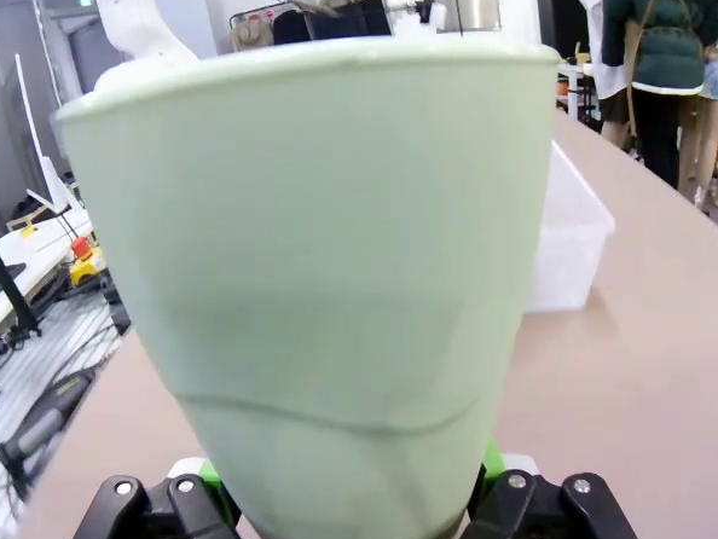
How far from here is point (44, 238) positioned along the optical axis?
96.4 cm

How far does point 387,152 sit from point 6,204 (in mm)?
3113

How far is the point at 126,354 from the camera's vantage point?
33.6 centimetres

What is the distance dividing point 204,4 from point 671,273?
149.86 inches

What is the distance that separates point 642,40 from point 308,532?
6.086ft

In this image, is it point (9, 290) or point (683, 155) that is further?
point (683, 155)

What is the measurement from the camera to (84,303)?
0.739 meters

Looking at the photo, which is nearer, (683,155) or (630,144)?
(683,155)

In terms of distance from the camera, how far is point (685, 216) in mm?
370

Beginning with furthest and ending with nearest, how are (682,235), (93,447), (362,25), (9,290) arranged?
(9,290) > (362,25) > (682,235) > (93,447)

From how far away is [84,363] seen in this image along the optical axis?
1.888ft

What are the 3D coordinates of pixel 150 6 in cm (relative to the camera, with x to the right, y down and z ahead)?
(-37.5, -48.4, 63.8)

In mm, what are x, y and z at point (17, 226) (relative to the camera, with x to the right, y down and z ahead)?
(-2167, -304, 2196)

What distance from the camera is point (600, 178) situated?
1.563 ft

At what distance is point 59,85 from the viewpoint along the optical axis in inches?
107.50

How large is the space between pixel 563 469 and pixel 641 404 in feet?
0.221

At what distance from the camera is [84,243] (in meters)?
0.751

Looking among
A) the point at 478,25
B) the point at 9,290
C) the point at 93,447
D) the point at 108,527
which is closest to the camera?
the point at 108,527

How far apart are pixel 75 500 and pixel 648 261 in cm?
46.9

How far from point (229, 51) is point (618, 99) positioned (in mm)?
3064

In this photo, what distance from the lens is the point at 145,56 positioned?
69.0cm

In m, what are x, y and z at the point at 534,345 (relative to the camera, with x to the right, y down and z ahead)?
(0.116, 0.049, 0.271)

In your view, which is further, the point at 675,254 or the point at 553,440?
the point at 675,254
